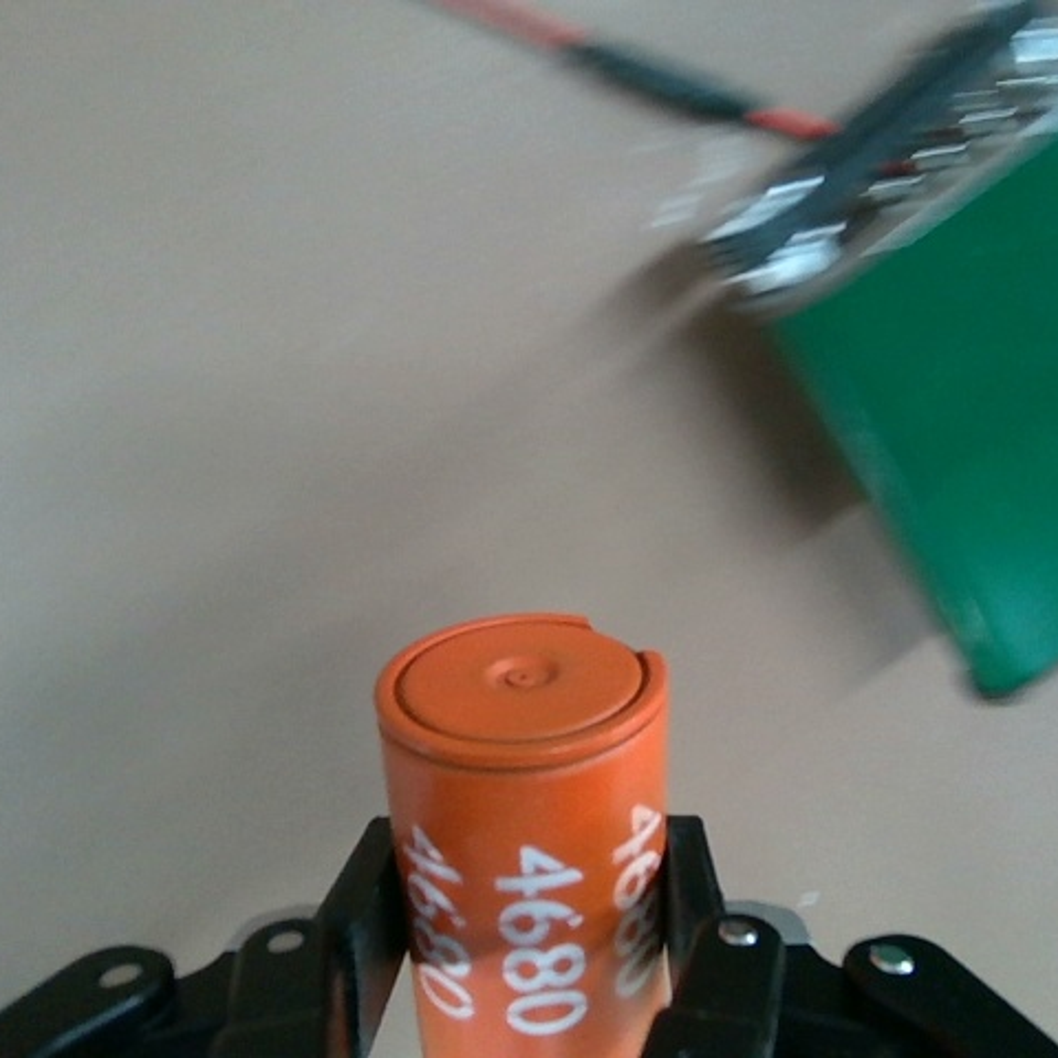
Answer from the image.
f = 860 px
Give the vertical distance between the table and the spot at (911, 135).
About 5.6 centimeters.
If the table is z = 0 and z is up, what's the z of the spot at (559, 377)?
About 0.0 centimeters.
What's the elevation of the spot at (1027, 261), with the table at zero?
About 6.9 centimeters.
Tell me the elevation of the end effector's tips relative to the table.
About 14.0 centimeters.
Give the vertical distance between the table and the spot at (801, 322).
About 6.6 centimeters.
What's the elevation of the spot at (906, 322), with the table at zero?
About 6.7 centimeters.
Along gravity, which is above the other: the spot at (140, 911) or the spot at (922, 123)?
The spot at (922, 123).
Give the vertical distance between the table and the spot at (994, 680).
About 6.8 centimeters.
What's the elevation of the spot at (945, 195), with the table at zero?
About 6.8 centimeters.
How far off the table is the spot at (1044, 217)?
About 6.9 centimeters.
